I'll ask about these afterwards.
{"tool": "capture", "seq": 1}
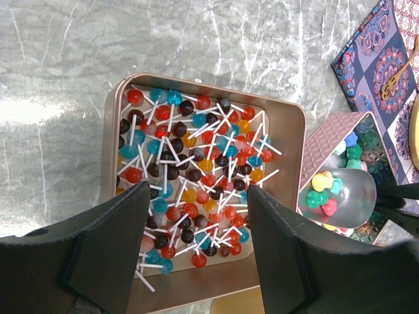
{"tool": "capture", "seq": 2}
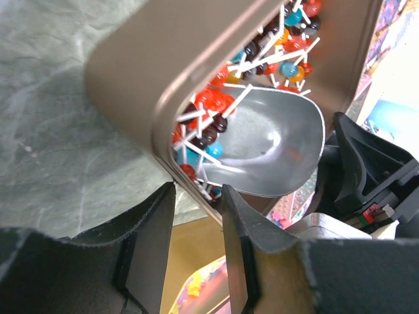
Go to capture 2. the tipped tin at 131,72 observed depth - 100 mm
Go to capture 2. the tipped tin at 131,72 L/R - left
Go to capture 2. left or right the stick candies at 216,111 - right
